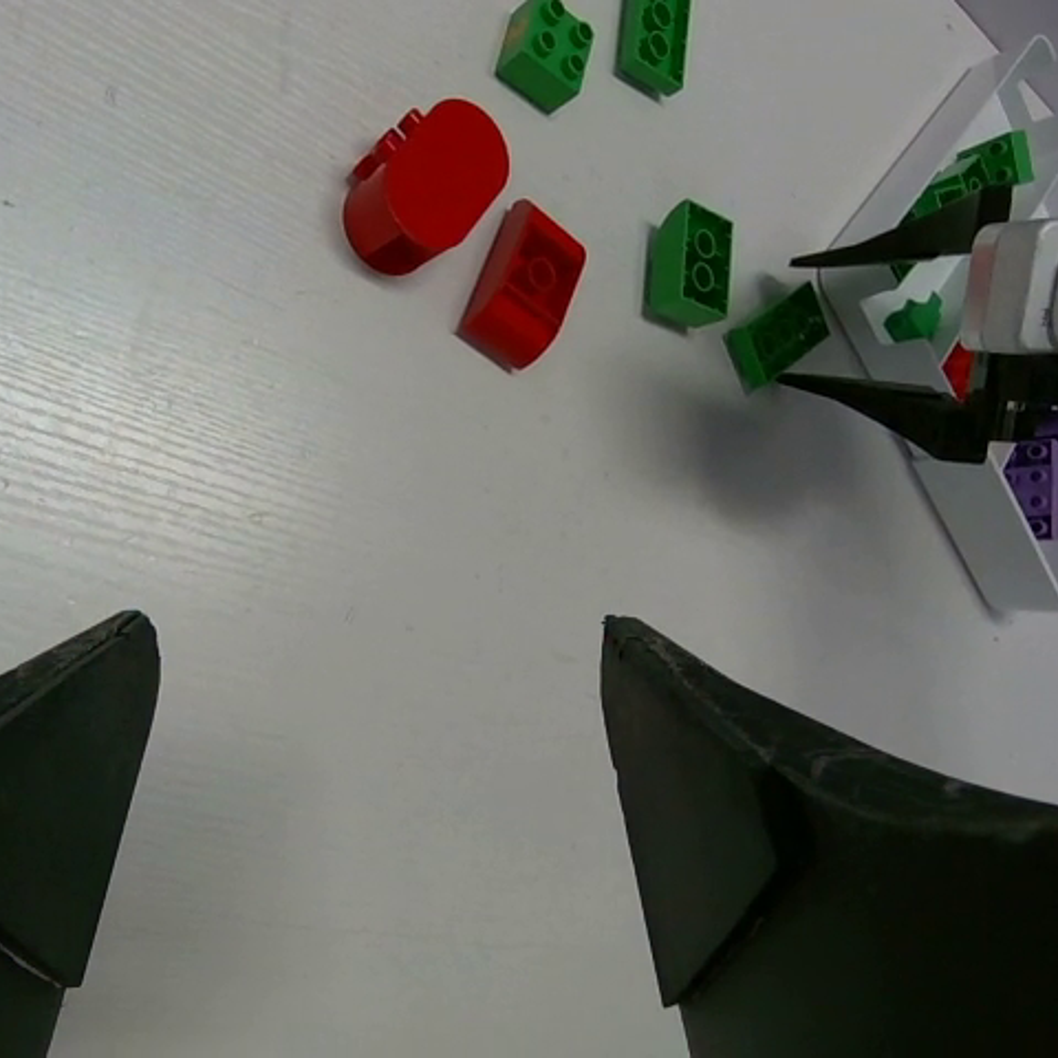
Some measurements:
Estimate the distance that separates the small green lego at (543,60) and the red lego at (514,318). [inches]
About 4.3 inches.
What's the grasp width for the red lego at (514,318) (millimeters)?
38 millimeters
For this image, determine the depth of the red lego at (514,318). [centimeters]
That's 33.4 centimeters.
